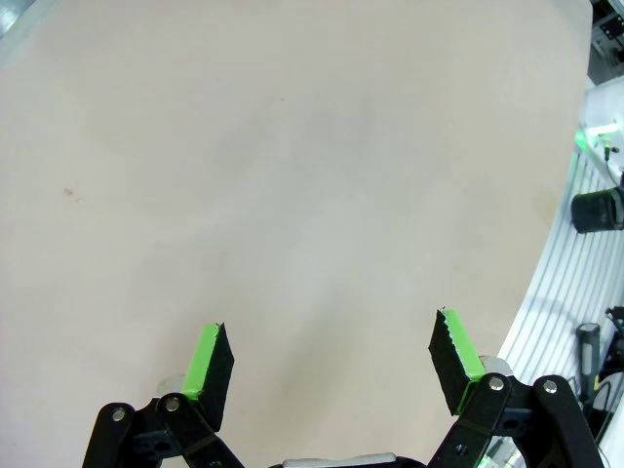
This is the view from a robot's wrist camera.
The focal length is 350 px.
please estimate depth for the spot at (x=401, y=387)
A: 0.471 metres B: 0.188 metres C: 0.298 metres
C: 0.298 metres
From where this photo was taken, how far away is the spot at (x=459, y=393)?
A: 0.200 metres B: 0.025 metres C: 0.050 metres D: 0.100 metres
D: 0.100 metres
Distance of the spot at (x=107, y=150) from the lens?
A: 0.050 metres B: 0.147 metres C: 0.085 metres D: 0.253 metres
D: 0.253 metres
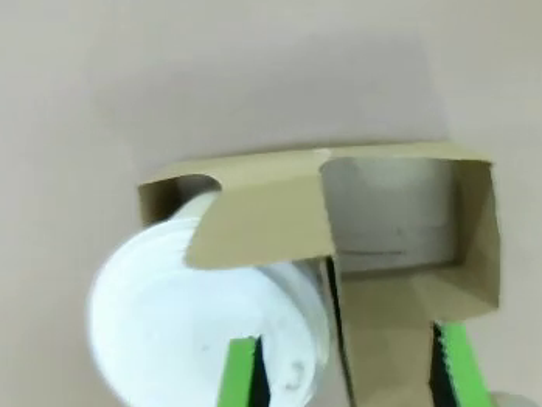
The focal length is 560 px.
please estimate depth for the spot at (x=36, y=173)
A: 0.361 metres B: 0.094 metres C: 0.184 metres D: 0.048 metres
A: 0.361 metres
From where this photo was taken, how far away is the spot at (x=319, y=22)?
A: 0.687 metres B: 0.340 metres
B: 0.340 metres
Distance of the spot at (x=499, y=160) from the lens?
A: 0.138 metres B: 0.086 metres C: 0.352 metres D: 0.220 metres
C: 0.352 metres
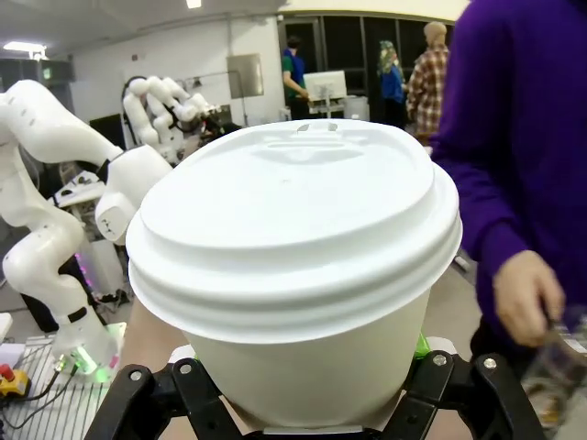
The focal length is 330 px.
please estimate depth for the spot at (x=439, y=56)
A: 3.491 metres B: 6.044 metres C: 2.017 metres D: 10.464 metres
C: 2.017 metres
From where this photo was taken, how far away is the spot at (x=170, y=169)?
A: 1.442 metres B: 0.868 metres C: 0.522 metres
C: 0.522 metres
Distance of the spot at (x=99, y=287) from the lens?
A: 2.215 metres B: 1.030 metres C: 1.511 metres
A: 2.215 metres
